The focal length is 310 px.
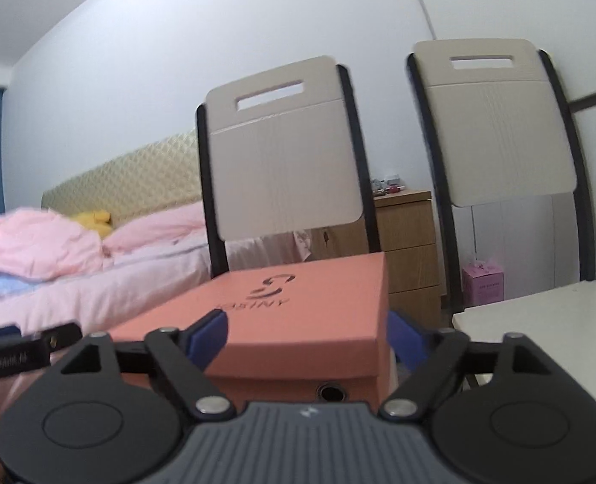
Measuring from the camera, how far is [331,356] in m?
0.213

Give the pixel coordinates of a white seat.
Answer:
(570,335)

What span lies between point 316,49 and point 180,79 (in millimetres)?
735

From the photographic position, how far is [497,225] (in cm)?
104.4

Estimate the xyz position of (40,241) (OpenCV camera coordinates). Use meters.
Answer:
(-0.824, 0.001, 0.772)

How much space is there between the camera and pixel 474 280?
1.043 m

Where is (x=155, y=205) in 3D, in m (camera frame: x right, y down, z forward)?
(-0.707, -0.177, 1.467)

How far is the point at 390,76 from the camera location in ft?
4.192

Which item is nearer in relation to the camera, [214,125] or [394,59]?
[214,125]

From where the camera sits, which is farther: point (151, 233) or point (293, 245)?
point (293, 245)

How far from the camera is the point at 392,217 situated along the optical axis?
96.8 cm

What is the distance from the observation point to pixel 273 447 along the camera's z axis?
0.046m

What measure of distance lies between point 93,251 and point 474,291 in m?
1.283

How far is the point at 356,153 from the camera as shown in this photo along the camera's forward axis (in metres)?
0.547

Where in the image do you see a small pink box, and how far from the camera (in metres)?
(484, 285), 1.033 metres

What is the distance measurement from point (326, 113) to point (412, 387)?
1.861 feet

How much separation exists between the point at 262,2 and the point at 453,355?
1.825 metres

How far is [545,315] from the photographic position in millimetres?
379

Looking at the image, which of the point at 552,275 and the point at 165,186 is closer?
the point at 552,275
